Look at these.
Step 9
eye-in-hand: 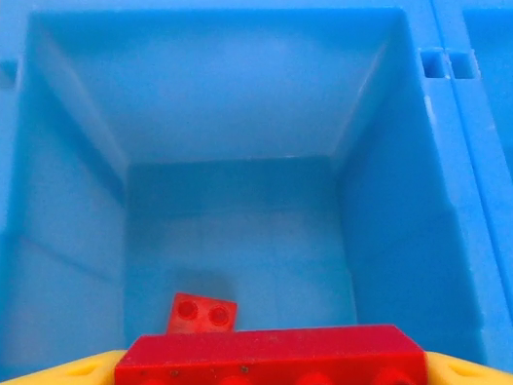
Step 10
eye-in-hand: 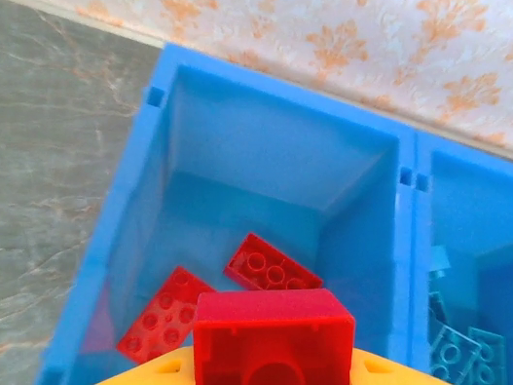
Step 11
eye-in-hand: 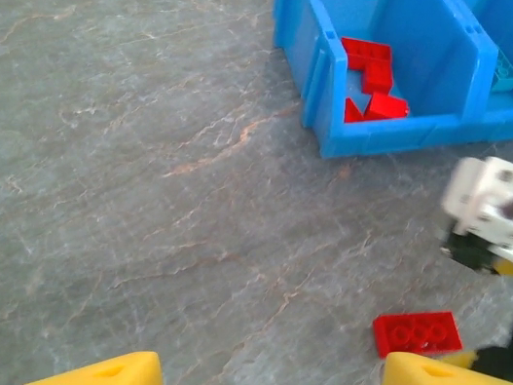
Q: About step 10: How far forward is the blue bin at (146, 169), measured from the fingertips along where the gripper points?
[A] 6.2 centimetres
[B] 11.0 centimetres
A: B
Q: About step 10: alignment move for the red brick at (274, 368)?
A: 0.0 centimetres right, 1.7 centimetres up.
